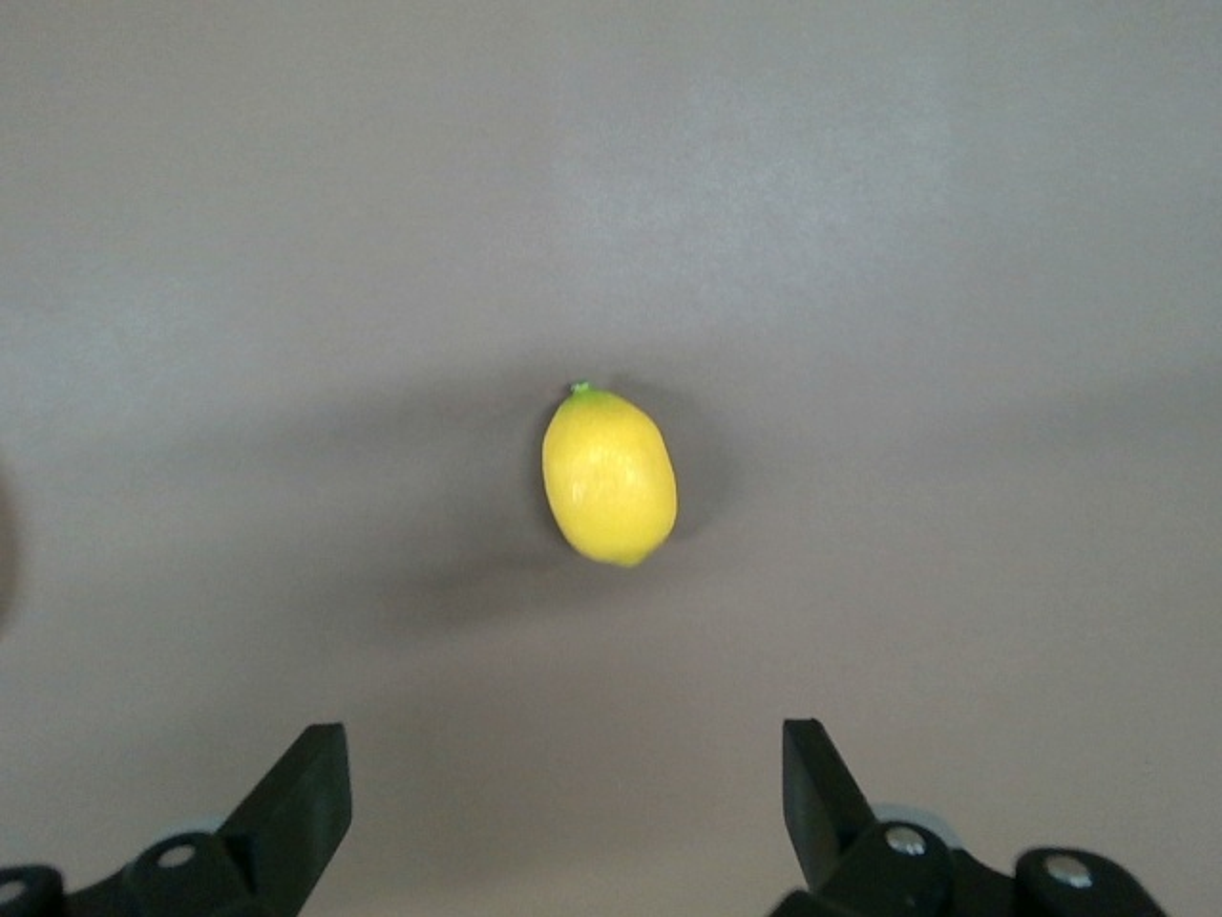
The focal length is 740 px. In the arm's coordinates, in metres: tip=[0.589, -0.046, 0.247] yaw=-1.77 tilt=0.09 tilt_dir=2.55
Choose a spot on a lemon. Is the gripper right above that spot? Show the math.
Lemon: pixel (611, 476)
Going straight down, the gripper lands at: (602, 513)
Gap right in the image: about 0.005 m
Gap up in the image: about 0.017 m
Image right, in the arm's axes = (cos(yaw), sin(yaw)) = (cos(-1.77), sin(-1.77)) = (-0.198, -0.980)
Image up, in the arm's axes = (-sin(yaw), cos(yaw)) = (0.980, -0.198)
Move = gap right * image right + gap up * image up = 0.005 * (-0.198, -0.980) + 0.017 * (0.980, -0.198) = (0.016, -0.008) m
Target = tip + move = (0.589, -0.046) + (0.016, -0.008) = (0.605, -0.054) m
Distance to move = sqrt(0.016^2 + (-0.008)^2) = 0.018 m
Lined up (within 0.02 m)? 0.018 < 0.02, so yes
